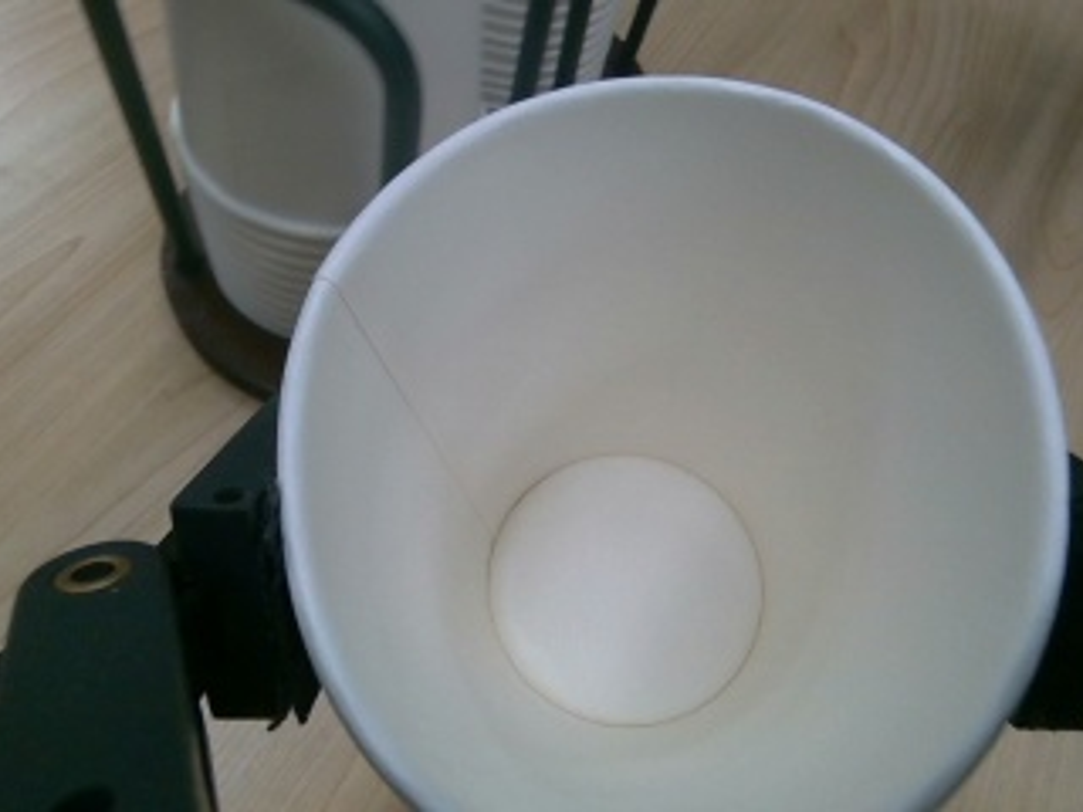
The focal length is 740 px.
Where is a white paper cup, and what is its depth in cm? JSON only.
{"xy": [675, 448], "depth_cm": 10.9}
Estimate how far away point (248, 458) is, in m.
0.07
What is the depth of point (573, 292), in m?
0.09
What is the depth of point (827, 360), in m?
0.08
